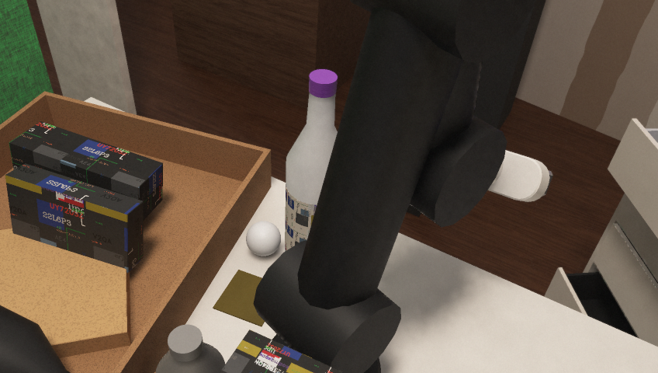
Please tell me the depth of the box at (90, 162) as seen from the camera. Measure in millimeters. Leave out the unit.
804
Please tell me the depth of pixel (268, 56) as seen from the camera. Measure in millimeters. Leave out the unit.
2694
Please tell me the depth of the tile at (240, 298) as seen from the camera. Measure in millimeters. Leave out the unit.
774
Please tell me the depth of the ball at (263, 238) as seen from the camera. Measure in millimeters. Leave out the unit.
801
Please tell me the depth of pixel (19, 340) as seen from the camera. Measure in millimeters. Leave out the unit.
604
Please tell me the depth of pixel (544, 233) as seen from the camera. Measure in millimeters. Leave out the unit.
2242
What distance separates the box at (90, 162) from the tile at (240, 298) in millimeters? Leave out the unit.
276
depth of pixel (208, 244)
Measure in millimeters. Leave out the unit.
747
